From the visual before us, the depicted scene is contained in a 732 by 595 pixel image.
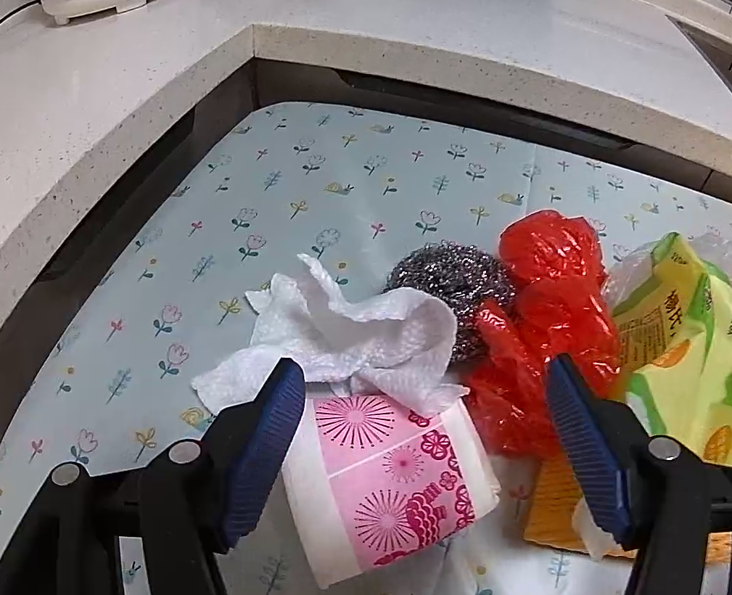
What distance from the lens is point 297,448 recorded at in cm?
17.7

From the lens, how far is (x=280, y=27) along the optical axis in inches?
14.61

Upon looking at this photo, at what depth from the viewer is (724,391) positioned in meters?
0.134

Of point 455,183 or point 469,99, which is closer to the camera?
point 455,183

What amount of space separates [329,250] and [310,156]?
0.361 ft

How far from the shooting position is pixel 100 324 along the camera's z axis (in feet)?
0.843

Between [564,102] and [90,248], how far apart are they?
0.407m

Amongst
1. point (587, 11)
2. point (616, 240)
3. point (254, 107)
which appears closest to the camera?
point (616, 240)

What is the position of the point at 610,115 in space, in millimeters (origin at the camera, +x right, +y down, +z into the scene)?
(221, -163, 338)

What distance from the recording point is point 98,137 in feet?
0.833

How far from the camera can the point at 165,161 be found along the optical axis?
1.087 feet

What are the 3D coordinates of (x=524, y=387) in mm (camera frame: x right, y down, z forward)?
(71, 43, 192)

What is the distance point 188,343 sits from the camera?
0.829ft

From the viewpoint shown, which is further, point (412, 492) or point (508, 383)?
point (508, 383)

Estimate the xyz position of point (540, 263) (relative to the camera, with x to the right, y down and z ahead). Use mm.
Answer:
(91, -17, 220)

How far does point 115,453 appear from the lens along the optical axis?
208 millimetres

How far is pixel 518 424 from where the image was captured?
0.641 ft

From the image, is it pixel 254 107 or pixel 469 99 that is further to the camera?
pixel 254 107

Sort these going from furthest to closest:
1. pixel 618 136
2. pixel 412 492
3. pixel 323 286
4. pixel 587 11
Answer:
pixel 587 11 → pixel 618 136 → pixel 323 286 → pixel 412 492

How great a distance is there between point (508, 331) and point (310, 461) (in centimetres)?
10.5

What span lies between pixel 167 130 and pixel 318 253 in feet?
0.566

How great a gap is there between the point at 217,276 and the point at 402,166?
0.173 m

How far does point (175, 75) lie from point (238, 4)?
7.20 inches
